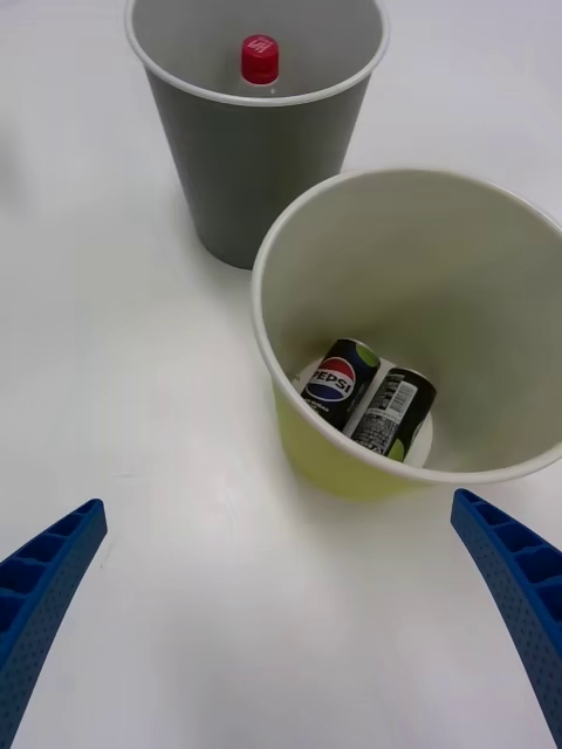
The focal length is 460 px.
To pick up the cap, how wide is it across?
Maybe 1.1 in.

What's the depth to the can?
It's about 15.5 in away.

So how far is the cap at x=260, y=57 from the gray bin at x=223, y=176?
Best guess: 3.7 in.

